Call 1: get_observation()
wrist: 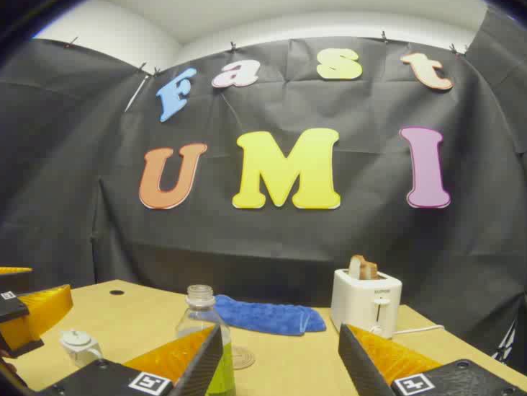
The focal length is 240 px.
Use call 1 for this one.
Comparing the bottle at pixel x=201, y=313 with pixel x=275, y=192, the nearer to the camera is the bottle at pixel x=201, y=313.
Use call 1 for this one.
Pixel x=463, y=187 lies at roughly 52.7 centimetres from the camera.
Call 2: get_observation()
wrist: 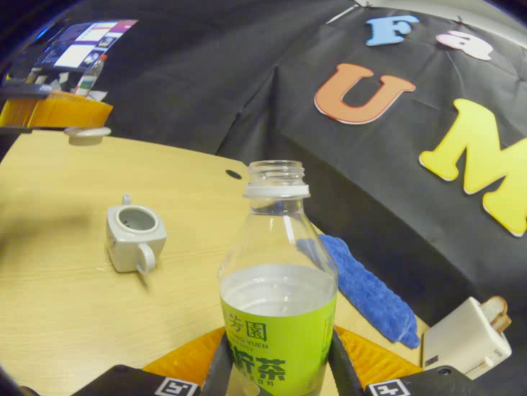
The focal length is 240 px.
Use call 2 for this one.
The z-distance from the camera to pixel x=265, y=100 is 95.3 centimetres.
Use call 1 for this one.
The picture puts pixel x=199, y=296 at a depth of 21.7 centimetres.
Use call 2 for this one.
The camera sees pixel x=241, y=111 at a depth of 102.7 centimetres.
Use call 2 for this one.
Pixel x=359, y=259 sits 57.7 centimetres from the camera.
